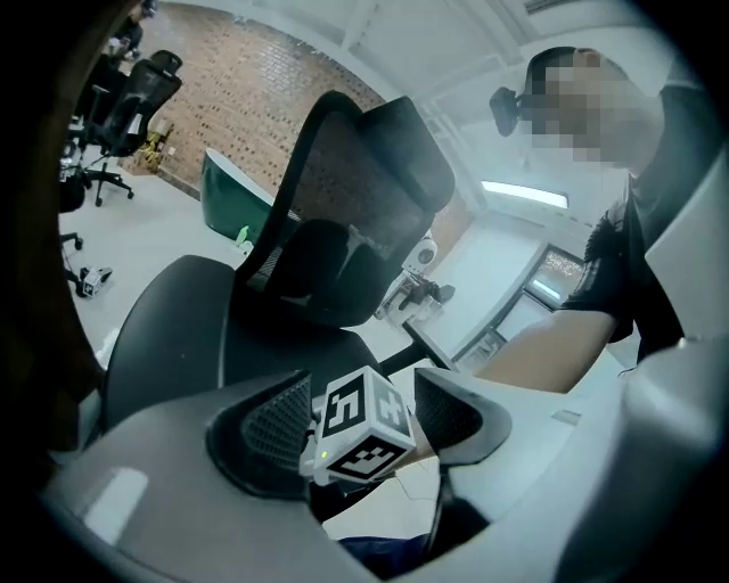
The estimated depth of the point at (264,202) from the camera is 57 in.
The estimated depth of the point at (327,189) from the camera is 15 in.
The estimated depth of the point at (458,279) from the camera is 111 in.
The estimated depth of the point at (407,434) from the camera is 5 in.
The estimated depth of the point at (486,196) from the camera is 95 in.
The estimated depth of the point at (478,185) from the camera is 89 in.
